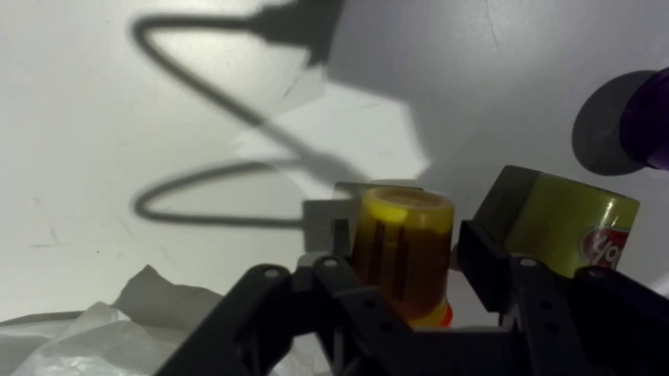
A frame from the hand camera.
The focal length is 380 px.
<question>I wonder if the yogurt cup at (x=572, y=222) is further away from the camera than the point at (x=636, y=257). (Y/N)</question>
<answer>N</answer>
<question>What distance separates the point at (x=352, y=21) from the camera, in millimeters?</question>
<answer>Around 147 millimeters</answer>
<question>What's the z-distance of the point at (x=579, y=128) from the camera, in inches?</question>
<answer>Around 6.6 inches</answer>
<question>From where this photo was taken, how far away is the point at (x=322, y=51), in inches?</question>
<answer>Around 6.0 inches</answer>
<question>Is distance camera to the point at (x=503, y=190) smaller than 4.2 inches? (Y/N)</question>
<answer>N</answer>
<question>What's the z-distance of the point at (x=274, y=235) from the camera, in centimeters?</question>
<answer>Around 18.4 centimeters</answer>
